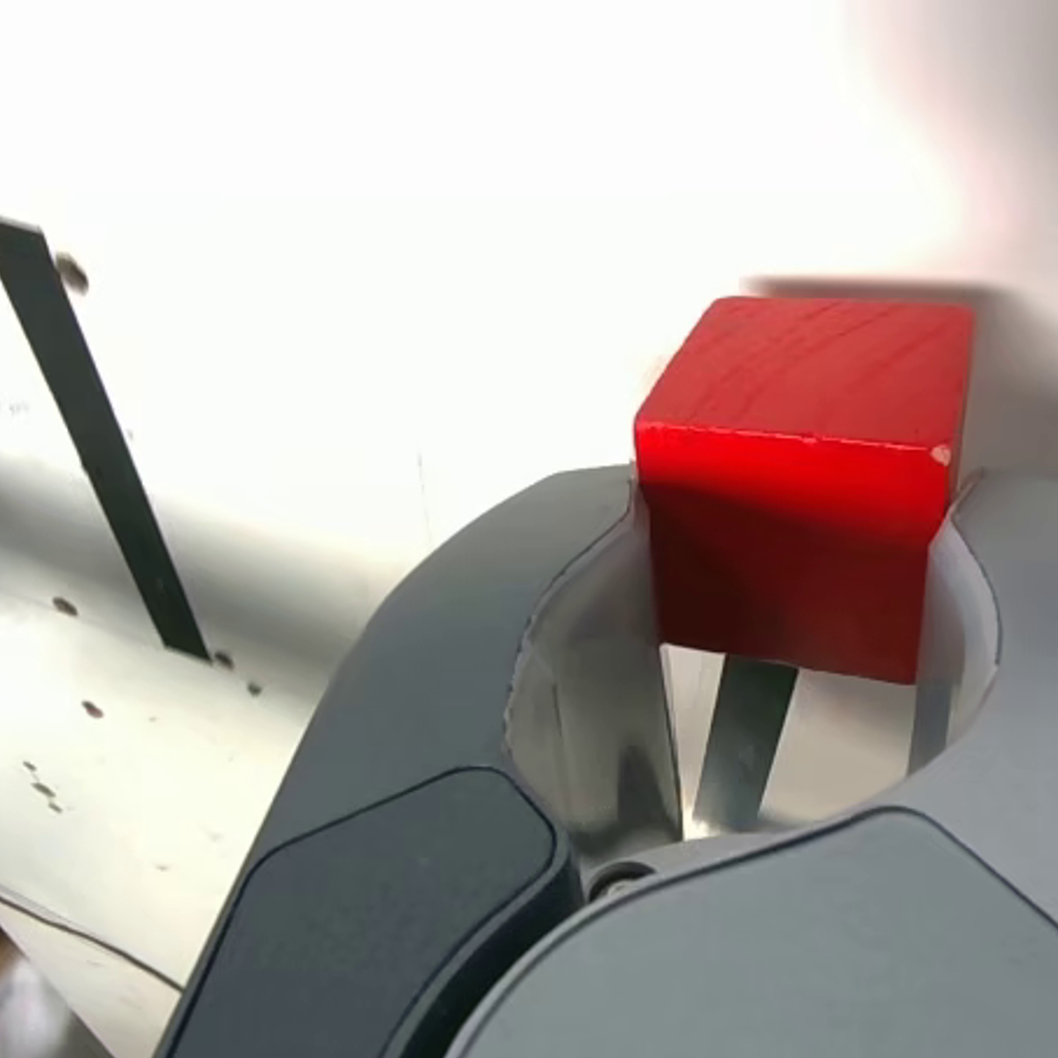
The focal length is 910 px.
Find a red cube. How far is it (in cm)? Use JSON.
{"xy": [805, 478], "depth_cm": 10.5}
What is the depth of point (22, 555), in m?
0.30
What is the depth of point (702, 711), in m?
0.24
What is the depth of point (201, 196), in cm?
18.5
